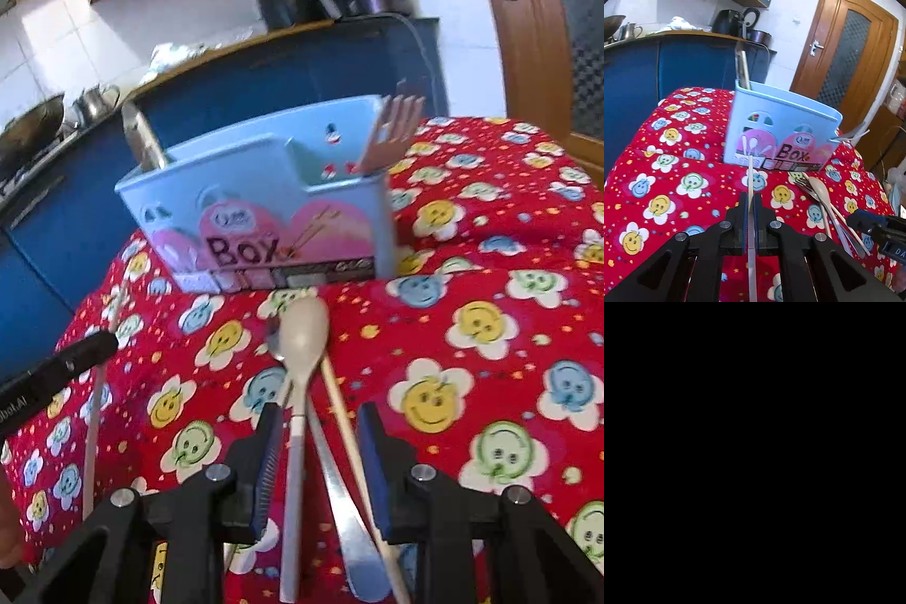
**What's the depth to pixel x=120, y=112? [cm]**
51.8 centimeters

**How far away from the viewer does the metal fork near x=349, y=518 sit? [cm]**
11.2 centimeters

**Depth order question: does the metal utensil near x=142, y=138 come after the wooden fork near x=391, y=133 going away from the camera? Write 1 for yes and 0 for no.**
1

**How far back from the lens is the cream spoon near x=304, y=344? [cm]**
17.2 centimeters

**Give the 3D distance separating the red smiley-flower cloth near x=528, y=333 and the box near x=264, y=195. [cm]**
16.4 centimeters

